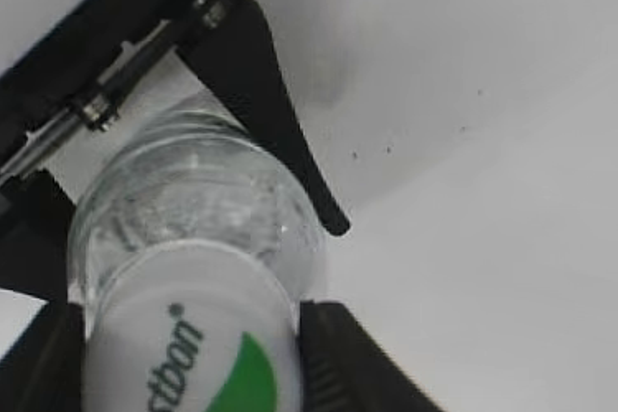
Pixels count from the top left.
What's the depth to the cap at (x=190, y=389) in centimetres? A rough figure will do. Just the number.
10
